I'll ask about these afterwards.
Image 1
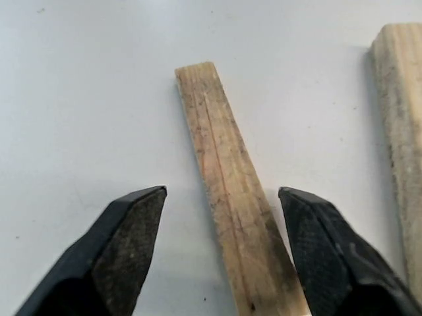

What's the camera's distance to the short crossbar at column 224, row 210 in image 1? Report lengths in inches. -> 3.8in
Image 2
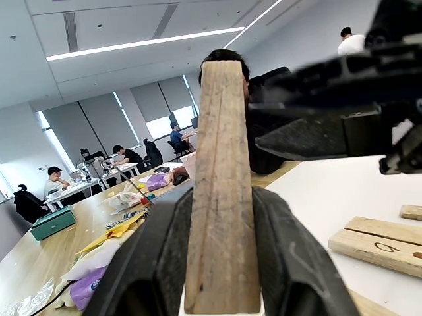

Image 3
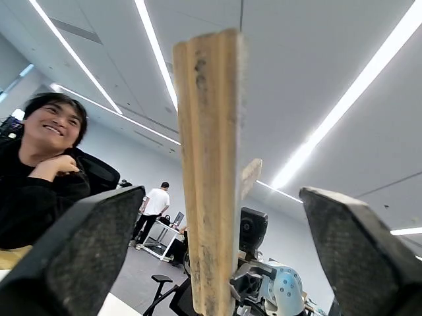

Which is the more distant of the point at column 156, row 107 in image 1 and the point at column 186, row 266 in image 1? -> The point at column 156, row 107 in image 1
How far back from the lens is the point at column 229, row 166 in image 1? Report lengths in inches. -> 4.2in
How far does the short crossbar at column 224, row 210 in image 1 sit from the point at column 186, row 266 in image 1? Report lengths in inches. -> 1.4in
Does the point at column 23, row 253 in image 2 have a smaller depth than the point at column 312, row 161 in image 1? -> No
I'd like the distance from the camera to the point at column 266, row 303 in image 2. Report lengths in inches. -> 2.6in
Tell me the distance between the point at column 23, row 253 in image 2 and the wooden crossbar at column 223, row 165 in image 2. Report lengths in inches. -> 43.0in
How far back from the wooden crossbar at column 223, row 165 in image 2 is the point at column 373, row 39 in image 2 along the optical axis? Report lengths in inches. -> 0.8in
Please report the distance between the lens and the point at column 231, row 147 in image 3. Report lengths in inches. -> 3.9in
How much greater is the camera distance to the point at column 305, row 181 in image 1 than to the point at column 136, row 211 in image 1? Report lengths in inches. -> 1.7in
